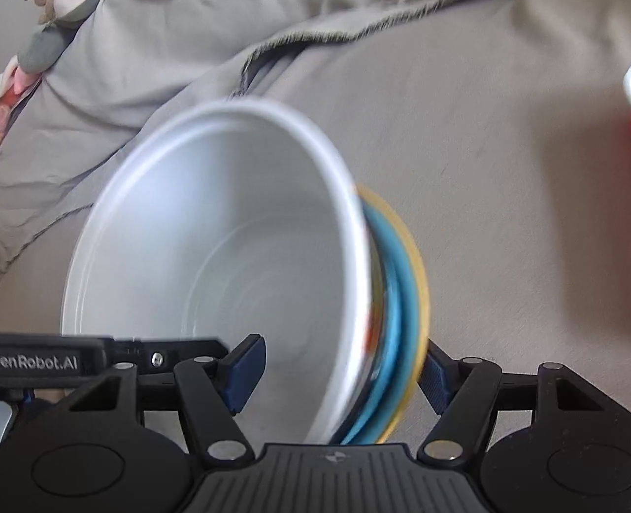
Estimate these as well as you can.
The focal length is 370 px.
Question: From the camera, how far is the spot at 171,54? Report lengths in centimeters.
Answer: That's 51.4 centimetres.

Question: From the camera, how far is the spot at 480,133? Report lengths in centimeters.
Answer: That's 21.7 centimetres.

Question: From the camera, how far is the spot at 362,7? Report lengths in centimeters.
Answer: That's 42.3 centimetres.

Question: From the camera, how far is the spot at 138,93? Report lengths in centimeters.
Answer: That's 55.0 centimetres.

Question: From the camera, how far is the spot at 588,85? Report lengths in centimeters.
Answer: That's 18.5 centimetres.

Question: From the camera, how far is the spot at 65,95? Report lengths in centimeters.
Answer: That's 56.5 centimetres.

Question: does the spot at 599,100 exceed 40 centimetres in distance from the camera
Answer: No.

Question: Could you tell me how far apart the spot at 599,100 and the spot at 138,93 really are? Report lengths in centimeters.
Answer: They're about 65.6 centimetres apart.

